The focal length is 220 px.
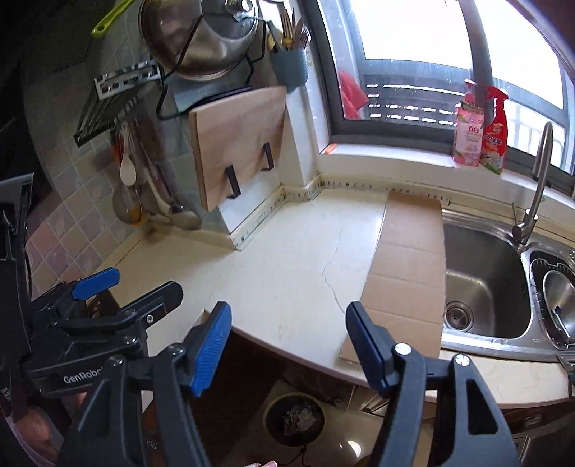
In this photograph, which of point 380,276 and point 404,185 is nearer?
point 380,276

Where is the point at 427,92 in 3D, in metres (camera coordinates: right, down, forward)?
(0.431, -0.479, 0.453)

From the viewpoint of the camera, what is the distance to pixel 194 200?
505mm

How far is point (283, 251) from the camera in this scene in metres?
0.508

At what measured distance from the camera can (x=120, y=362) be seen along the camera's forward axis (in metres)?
0.061

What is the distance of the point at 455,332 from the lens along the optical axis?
270mm

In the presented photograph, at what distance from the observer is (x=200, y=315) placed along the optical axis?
41.8cm

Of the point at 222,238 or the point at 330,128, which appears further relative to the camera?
the point at 330,128

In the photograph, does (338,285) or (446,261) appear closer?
(338,285)

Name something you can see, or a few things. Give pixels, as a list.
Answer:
- pink bottle [467, 135]

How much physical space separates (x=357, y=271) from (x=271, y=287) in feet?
0.562

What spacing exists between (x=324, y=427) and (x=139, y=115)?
1.047 m

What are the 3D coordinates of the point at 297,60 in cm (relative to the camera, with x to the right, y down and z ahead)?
(2.3, -44.6, 38.7)

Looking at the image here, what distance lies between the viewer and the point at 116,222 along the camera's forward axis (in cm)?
64.1

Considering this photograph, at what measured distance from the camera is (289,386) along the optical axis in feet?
2.787

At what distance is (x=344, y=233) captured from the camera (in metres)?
0.507

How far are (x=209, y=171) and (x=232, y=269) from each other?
22.9 centimetres

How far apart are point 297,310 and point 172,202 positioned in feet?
1.373
